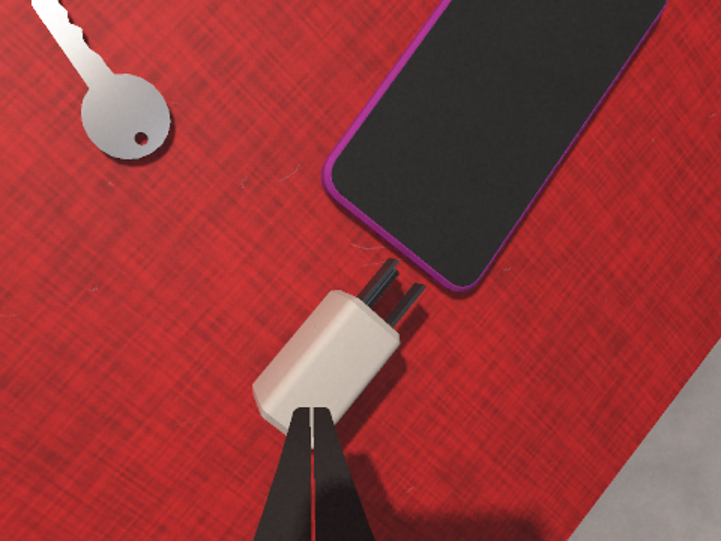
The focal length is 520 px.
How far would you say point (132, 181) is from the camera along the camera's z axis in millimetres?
157

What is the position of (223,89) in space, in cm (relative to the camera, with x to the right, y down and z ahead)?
(-4.4, -5.8, 16.3)

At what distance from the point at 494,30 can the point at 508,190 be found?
0.06 metres

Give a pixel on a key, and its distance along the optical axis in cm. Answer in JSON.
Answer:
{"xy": [110, 93], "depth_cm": 14.9}

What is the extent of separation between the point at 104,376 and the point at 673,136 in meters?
0.24

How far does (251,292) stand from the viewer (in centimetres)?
17.2

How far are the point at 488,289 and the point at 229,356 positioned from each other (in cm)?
10.0

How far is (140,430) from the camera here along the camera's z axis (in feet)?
0.54

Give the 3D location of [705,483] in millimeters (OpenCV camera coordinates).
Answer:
(356, 220, 559)

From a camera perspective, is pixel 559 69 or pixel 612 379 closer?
pixel 559 69

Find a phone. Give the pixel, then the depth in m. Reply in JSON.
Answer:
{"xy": [478, 123], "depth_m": 0.184}

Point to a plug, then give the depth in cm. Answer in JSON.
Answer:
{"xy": [332, 353], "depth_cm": 15.5}

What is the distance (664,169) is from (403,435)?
0.504ft

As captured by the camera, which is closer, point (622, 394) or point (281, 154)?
point (281, 154)

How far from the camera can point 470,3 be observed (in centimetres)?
17.9

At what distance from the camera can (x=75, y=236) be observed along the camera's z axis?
0.15m

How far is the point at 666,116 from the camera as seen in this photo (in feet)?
0.72

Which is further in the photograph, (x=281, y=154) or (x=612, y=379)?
(x=612, y=379)

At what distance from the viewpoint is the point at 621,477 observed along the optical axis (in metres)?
0.63

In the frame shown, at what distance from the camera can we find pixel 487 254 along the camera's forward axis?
0.19 meters
